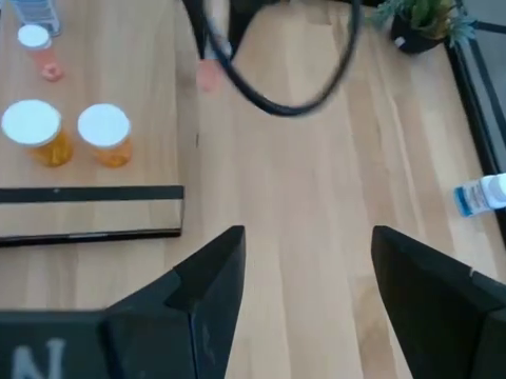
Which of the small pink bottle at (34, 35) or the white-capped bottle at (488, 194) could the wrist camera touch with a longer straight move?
The white-capped bottle
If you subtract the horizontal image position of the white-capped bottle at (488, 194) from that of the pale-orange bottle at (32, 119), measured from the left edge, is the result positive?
No
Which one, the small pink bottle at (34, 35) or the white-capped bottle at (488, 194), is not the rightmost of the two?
The small pink bottle
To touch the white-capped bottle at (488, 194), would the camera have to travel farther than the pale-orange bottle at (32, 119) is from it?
Yes
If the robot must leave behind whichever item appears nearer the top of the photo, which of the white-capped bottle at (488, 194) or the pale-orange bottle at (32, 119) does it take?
The white-capped bottle
